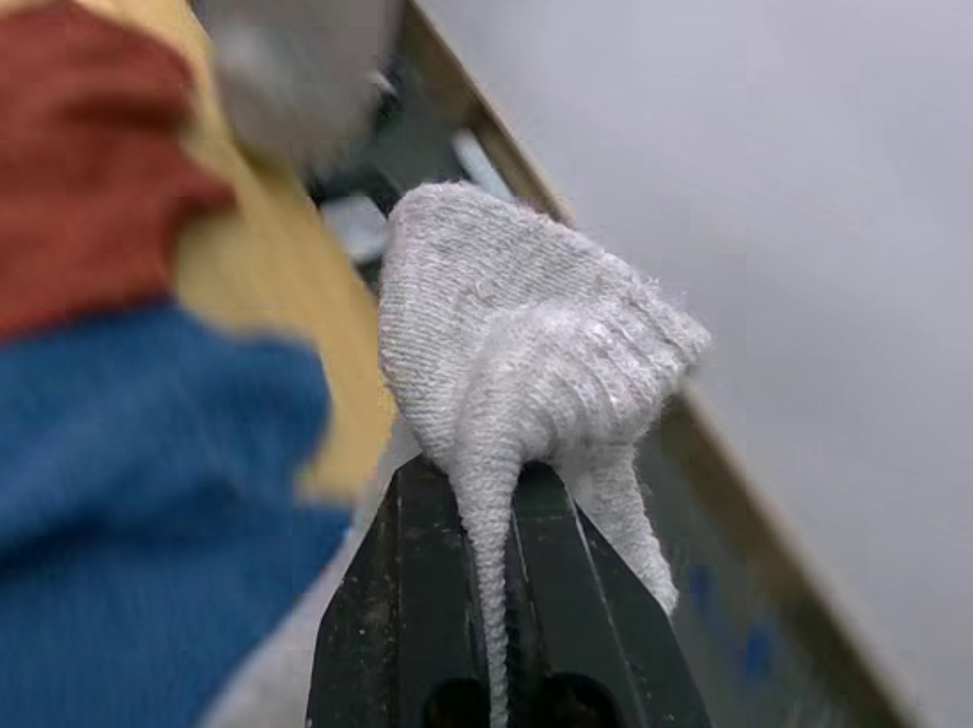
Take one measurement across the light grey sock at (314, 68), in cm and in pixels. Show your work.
Physical size ≈ 7.2 cm
Opposite edges: (215, 68), (378, 68)
Size in pixels = 378 − 215 = 163 px
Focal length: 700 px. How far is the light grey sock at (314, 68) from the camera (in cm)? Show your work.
Distance = focal length × physical size / size in pixels = 700 × 7.2 / 163 = 30.9 cm
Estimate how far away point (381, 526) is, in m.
0.07
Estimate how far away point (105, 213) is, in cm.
27.5
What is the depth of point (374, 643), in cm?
6.2
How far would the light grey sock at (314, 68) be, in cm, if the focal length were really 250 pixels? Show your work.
Distance = focal length × physical size / size in pixels = 250 × 7.2 / 163 = 11.0 cm
